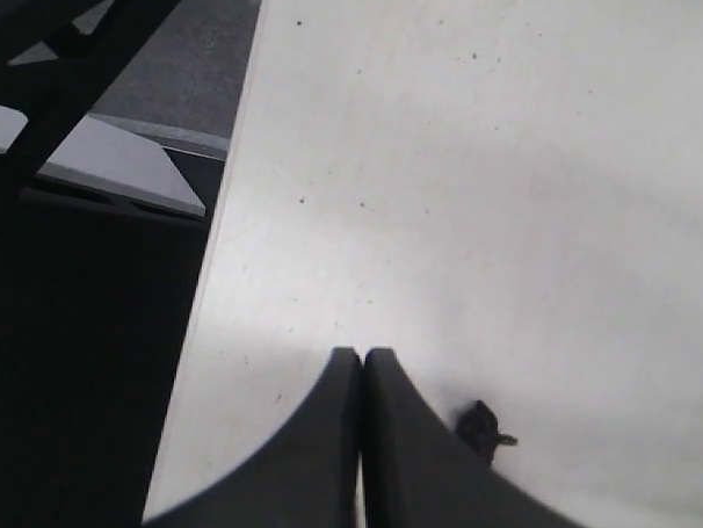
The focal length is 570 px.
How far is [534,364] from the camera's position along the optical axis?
172mm

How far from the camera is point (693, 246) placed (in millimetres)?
184

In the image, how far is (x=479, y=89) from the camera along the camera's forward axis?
178mm

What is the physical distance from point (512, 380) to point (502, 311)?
0.02 meters

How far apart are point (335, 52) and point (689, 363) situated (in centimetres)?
14.4

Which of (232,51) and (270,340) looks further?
(232,51)

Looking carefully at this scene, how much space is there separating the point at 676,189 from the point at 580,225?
0.04m

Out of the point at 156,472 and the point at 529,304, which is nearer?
the point at 156,472

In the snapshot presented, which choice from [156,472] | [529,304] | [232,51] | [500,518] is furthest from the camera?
[232,51]

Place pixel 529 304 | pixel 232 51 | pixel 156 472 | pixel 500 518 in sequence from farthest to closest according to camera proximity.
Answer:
pixel 232 51, pixel 529 304, pixel 156 472, pixel 500 518

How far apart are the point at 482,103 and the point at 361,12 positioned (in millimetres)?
47

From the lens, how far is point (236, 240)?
161 millimetres

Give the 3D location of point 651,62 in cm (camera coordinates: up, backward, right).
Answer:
(6.6, -18.9, 9.8)

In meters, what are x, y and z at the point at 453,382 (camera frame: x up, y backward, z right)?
(-0.034, -0.168, 0.029)

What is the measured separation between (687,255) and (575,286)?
39 millimetres

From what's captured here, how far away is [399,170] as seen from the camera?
0.563 feet

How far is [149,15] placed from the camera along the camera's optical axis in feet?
0.68

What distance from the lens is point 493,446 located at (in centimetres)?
16.7

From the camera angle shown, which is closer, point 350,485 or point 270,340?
point 350,485

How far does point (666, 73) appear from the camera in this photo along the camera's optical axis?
189mm

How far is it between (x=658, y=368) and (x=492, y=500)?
0.449 ft

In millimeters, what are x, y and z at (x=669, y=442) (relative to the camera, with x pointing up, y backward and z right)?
(-54, -176, 96)

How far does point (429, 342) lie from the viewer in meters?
0.17
